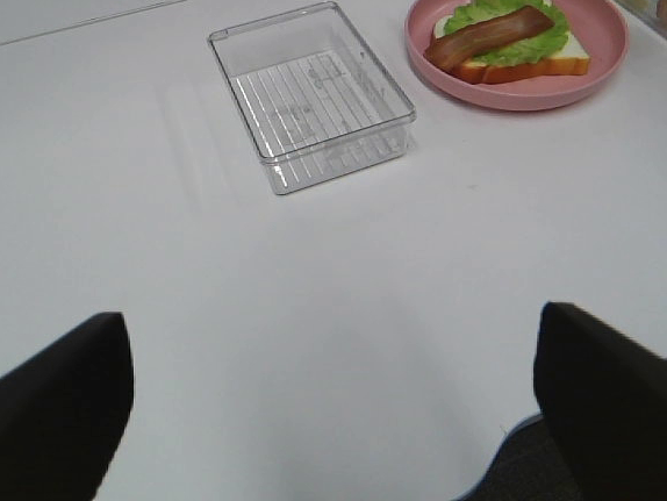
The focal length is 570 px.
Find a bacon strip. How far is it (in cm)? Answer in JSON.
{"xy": [526, 21], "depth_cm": 55.8}
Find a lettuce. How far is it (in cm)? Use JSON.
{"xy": [486, 6], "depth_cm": 58.8}
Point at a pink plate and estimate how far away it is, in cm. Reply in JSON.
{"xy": [600, 27], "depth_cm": 57.5}
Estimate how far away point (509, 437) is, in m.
0.35
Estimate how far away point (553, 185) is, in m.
0.47
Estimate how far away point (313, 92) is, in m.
0.56
